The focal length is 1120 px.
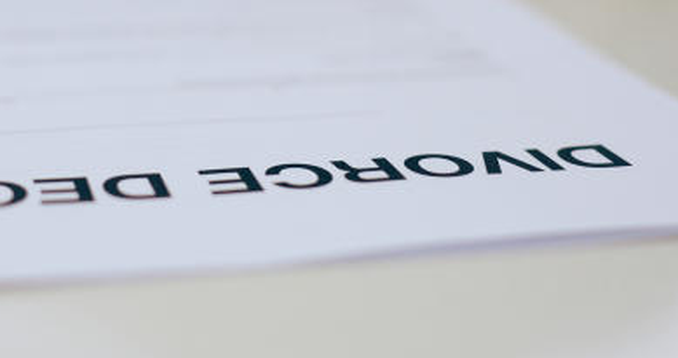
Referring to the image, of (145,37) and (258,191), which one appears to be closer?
(258,191)

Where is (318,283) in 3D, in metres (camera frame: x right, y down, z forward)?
(0.00, 0.02, 0.23)

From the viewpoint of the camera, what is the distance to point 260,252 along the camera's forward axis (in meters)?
0.24

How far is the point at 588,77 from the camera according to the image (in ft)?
1.18

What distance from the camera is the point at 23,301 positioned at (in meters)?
0.22

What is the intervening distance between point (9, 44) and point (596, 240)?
0.21 meters

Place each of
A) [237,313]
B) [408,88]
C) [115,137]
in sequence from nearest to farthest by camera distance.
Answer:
[237,313] → [115,137] → [408,88]

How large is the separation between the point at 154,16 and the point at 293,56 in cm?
8

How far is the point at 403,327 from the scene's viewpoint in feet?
0.73

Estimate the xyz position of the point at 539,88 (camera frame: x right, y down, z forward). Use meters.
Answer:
(0.06, -0.03, 0.35)

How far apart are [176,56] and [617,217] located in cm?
16

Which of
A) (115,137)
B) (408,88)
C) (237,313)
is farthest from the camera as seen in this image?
(408,88)

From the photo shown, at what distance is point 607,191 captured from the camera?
0.90 feet

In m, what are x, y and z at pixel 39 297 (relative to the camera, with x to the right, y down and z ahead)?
(-0.06, 0.02, 0.22)

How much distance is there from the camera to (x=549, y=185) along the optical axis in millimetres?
275

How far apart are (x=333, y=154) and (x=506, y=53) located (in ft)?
0.40

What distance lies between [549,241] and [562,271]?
0.01m

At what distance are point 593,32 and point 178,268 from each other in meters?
0.25

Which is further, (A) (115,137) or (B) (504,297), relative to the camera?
(A) (115,137)

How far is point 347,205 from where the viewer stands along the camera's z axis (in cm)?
26

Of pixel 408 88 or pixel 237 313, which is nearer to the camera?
pixel 237 313

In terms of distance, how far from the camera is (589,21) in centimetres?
44

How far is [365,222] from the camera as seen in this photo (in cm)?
25
